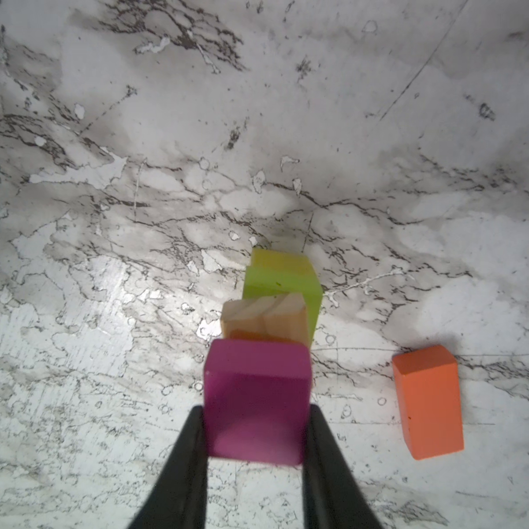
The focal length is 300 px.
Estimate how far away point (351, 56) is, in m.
0.13
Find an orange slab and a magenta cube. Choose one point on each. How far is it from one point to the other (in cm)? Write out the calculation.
Orange slab: at (429, 402), depth ≈ 16.2 cm
Magenta cube: at (257, 393), depth ≈ 8.0 cm
Gap across the image ≈ 10.3 cm
Depth gap = 16.2 − 8.0 = 8.2 cm
Total distance = √(gap across the image² + depth gap²) = √(10.3² + 8.2²) = 13.2 cm
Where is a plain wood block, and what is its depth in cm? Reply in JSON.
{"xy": [266, 318], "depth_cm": 9.6}
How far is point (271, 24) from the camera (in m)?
0.12
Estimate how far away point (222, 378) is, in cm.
8.0
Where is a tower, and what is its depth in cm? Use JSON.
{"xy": [279, 293], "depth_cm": 11.1}
